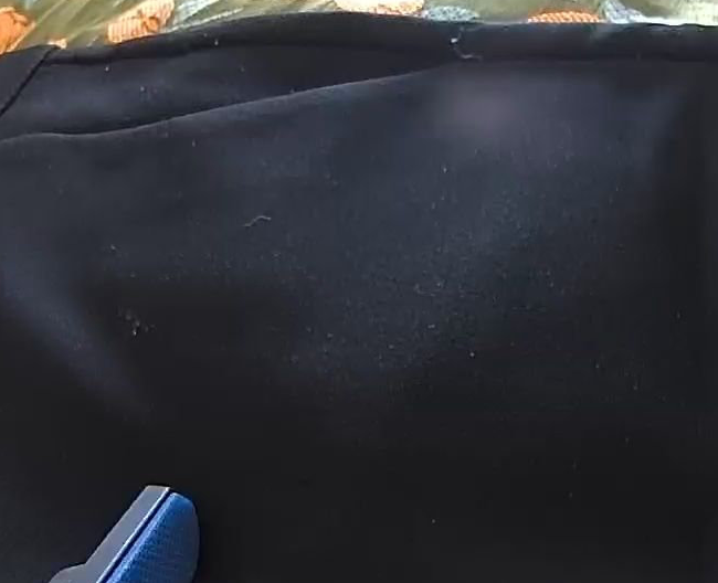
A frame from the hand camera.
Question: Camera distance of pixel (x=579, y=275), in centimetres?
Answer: 12.6 cm

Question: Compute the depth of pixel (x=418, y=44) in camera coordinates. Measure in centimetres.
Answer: 19.0 cm

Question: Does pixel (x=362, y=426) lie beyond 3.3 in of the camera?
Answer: Yep

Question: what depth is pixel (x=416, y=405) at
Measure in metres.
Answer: 0.118 m

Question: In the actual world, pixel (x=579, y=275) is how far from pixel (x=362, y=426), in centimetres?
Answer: 5.0 cm

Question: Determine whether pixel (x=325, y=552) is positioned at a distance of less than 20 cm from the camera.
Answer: Yep

